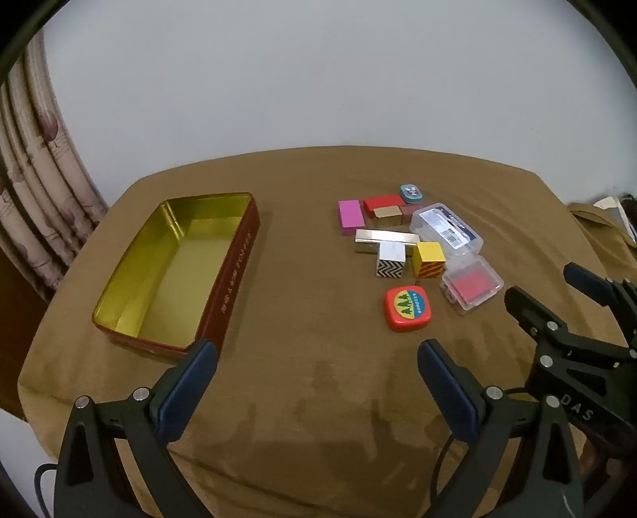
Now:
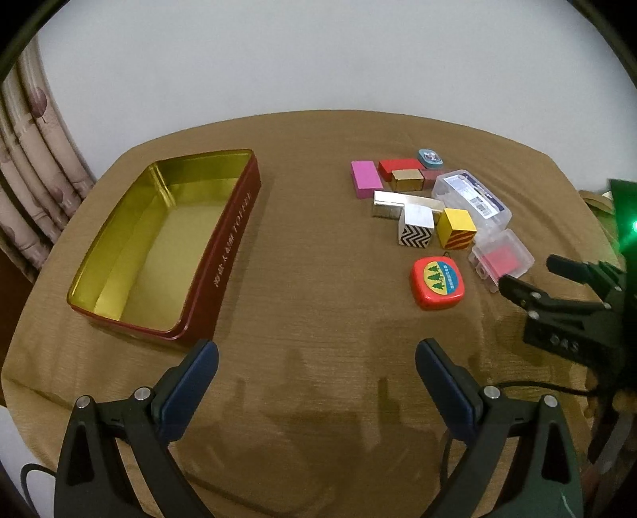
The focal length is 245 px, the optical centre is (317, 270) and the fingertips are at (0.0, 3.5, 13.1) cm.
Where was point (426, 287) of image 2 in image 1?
[396, 313]
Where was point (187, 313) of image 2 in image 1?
[200, 333]
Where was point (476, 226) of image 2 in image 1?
[446, 256]
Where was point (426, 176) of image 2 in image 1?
[405, 212]
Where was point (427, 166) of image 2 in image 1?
[408, 201]
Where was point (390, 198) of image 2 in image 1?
[370, 235]
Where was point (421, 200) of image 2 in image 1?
[398, 235]
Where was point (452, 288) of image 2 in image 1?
[419, 313]
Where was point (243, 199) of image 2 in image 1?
[244, 239]
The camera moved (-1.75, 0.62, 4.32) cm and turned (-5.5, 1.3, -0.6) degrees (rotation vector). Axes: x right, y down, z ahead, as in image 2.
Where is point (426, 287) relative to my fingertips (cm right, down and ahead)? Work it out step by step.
In image 1: (396, 313)
Lens distortion: too large to triangulate
Depth: about 18.0 cm
Right of the camera: about 8.6 cm
Down from the camera: about 1.4 cm
From the fingertips = (right, down, depth) - fingertips = (8.6, 1.4, 18.0) - (0.0, 3.5, 13.1) = (8.6, -2.1, 4.9) cm
Would the fingertips close on that exact spot? no
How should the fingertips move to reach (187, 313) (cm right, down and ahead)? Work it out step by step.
In image 1: (200, 333)
Lens distortion: too large to triangulate
Depth: about 15.2 cm
Right of the camera: about -9.0 cm
Down from the camera: about 3.0 cm
From the fingertips = (right, down, depth) - fingertips = (-9.0, 3.0, 15.2) - (0.0, 3.5, 13.1) = (-9.0, -0.5, 2.1) cm
Would the fingertips close on that exact spot? no
